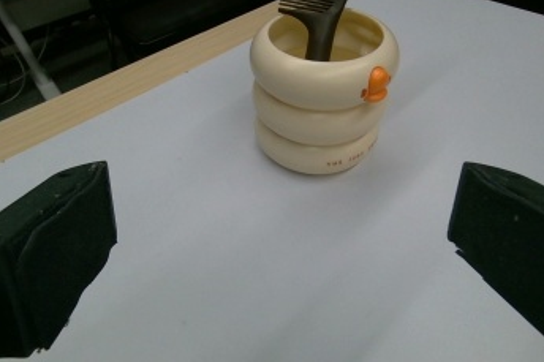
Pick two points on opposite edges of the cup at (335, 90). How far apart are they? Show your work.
Physical size: about 9.1 cm
Endpoints: (254, 96), (387, 87)
Apparent size = sqrt((387 - 254)^2 + (96 - 87)^2) = 133 px
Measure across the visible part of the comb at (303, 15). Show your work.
Physical size: about 4.1 cm
Endpoints: (281, 11), (337, 22)
Apparent size = sqrt((337 - 281)^2 + (22 - 11)^2) = 57 px
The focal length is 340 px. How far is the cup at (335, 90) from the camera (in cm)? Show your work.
Distance from the camera = focal length * physical size / apparent size = 340 * 9.1 / 133 = 23.3 cm
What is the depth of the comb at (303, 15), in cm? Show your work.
Distance from the camera = focal length * physical size / apparent size = 340 * 4.1 / 57 = 24.5 cm
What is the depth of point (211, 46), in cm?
46.4
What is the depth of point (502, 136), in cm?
30.0
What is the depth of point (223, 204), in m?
0.27
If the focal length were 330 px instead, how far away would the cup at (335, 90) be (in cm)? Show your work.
Distance from the camera = focal length * physical size / apparent size = 330 * 9.1 / 133 = 22.6 cm
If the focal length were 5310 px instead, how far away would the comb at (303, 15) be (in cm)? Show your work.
Distance from the camera = focal length * physical size / apparent size = 5310 * 4.1 / 57 = 381.9 cm
